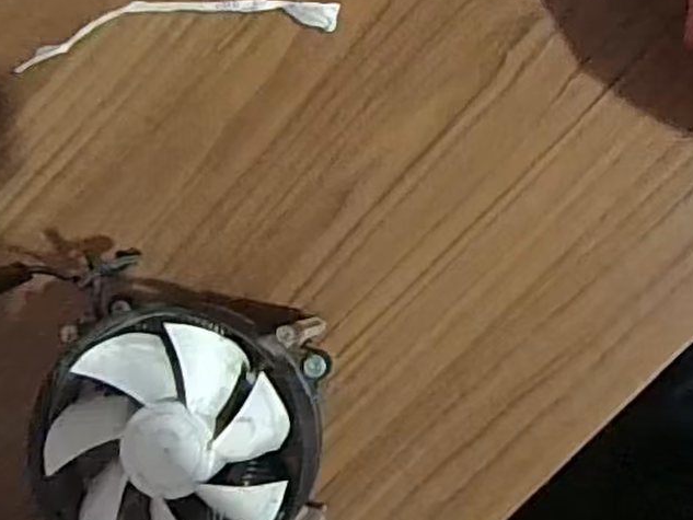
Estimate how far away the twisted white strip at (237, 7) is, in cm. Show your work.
Opposite edges: (35, 50), (342, 9)
Real span ≈ 12.8 cm
Span in pixels = sqrt((342 - 35)^2 + (50 - 9)^2) = 310 px
Focal length ≈ 780 px
Depth = focal length * real span / span in pixels = 780 * 12.8 / 310 = 32.2 cm
